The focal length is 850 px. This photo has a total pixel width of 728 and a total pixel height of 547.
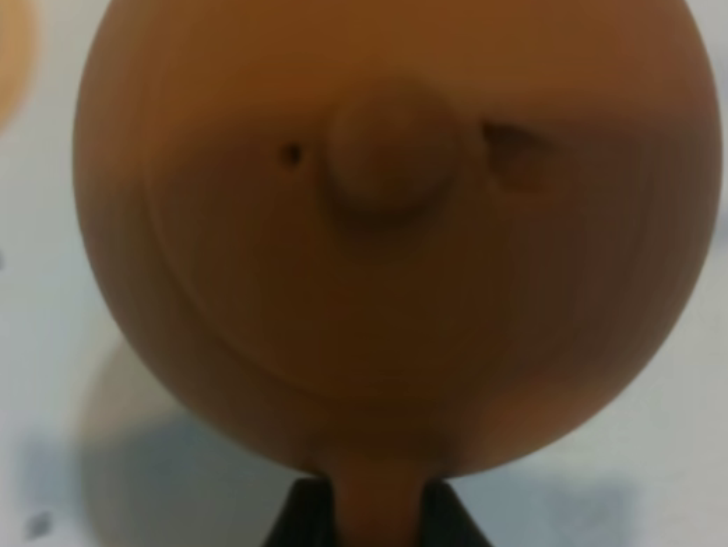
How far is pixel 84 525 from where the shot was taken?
29.0 centimetres

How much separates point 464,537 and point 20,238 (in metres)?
0.248

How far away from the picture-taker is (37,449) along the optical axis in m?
0.296

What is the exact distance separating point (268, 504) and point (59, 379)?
87 mm

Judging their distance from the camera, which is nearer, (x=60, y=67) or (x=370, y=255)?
(x=370, y=255)

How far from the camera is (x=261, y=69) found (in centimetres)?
9.2

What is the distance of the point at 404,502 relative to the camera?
9.6 cm

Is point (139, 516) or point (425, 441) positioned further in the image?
point (139, 516)

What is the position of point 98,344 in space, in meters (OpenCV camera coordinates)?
(-0.090, 0.024, 0.286)

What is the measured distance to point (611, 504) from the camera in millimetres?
236

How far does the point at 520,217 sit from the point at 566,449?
161mm

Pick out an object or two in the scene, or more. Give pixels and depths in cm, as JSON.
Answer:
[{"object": "teapot", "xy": [391, 202], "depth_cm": 9.2}]

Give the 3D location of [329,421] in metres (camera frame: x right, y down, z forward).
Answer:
(-0.004, 0.017, 0.097)

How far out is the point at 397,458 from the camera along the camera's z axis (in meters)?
0.097

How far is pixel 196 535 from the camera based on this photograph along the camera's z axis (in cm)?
27.7

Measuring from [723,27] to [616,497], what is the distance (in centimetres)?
12.6

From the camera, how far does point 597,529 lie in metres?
0.237
